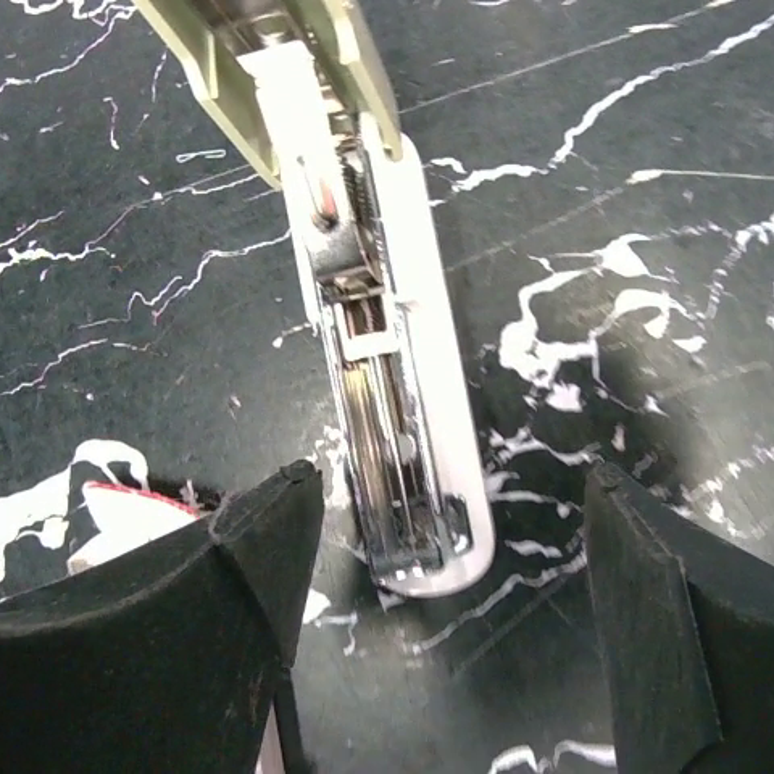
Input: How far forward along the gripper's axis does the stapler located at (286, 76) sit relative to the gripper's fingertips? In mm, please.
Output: 35 mm
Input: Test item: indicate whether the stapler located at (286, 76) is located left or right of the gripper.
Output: left
